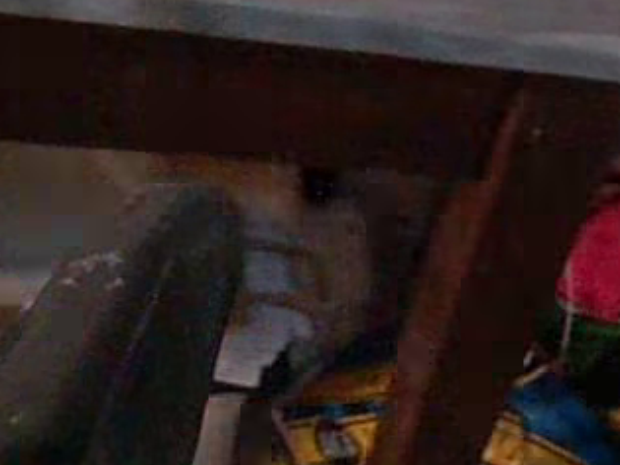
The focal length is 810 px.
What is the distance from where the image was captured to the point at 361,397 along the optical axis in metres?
0.87

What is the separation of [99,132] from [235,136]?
5.9 cm

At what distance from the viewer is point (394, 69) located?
35.9 cm

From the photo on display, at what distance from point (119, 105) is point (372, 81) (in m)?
0.11

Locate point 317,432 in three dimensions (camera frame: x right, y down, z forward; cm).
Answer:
(1.1, 21.8, 89.3)

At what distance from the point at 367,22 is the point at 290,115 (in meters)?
0.07

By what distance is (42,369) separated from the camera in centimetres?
6.6

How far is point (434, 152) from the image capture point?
1.290 ft

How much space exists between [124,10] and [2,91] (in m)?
0.08

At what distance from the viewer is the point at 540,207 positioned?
1.343 ft

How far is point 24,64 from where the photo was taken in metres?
0.34

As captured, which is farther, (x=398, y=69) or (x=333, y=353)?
(x=333, y=353)

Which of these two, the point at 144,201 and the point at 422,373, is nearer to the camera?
the point at 144,201

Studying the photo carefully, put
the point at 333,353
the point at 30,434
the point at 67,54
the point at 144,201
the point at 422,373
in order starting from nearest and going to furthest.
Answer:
1. the point at 30,434
2. the point at 144,201
3. the point at 67,54
4. the point at 422,373
5. the point at 333,353

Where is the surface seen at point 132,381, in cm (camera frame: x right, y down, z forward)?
(-1.4, 1.2, 6.9)

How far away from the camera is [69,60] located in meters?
0.34

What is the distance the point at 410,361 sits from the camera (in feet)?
1.72

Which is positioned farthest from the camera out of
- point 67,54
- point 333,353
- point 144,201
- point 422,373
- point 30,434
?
point 333,353

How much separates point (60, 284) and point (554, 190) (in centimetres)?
35.9

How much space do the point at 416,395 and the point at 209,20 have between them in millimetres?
297

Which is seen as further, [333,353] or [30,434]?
[333,353]

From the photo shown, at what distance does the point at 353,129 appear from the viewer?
1.236ft

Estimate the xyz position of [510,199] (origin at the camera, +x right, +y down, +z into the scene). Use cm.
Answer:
(10.4, -1.6, 40.6)
